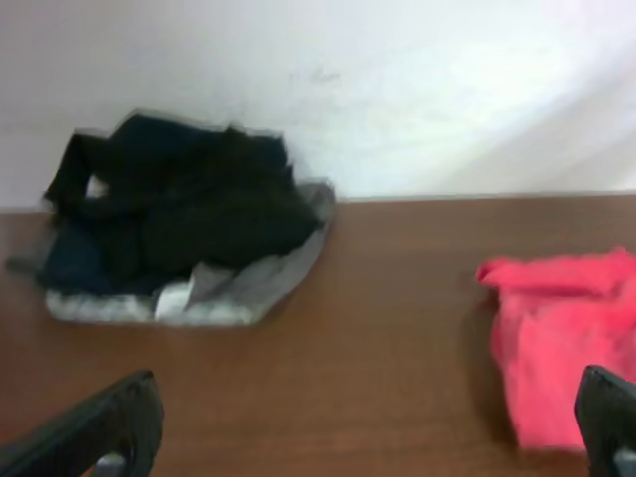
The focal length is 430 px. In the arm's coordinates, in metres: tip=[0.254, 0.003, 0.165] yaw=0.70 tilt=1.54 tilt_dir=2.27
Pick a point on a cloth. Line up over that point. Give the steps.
Cloth: pixel (592, 296)
Where the gripper would land: below the picture
Offset right in the picture ≈ 0.202 m
Offset up in the picture ≈ 0.257 m
Picture right, in the arm's axes = (cos(yaw), sin(yaw)) = (cos(0.70), sin(0.70)) = (0.765, 0.644)
Picture up, in the arm's axes = (-sin(yaw), cos(yaw)) = (-0.644, 0.765)
Move = offset right * picture right + offset up * picture up = 0.202 * (0.765, 0.644) + 0.257 * (-0.644, 0.765) = (-0.011, 0.327) m
New position = tip + move = (0.254, 0.003) + (-0.011, 0.327) = (0.243, 0.330) m
Length of the move = sqrt((-0.011)^2 + 0.327^2) = 0.327 m
Already lined up (within 0.02 m)? 0.327 >= 0.02, so no
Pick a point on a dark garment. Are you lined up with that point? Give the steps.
Dark garment: pixel (202, 203)
Where the gripper would land: below the picture
Offset right in the picture ≈ -0.170 m
Offset up in the picture ≈ 0.328 m
Picture right, in the arm's axes = (cos(yaw), sin(yaw)) = (cos(0.70), sin(0.70)) = (0.765, 0.644)
Picture up, in the arm's axes = (-sin(yaw), cos(yaw)) = (-0.644, 0.765)
Move = offset right * picture right + offset up * picture up = -0.170 * (0.765, 0.644) + 0.328 * (-0.644, 0.765) = (-0.341, 0.141) m
New position = tip + move = (0.254, 0.003) + (-0.341, 0.141) = (-0.087, 0.144) m
Length of the move = sqrt((-0.341)^2 + 0.141^2) = 0.369 m
Lined up (within 0.02 m)? 0.369 >= 0.02, so no
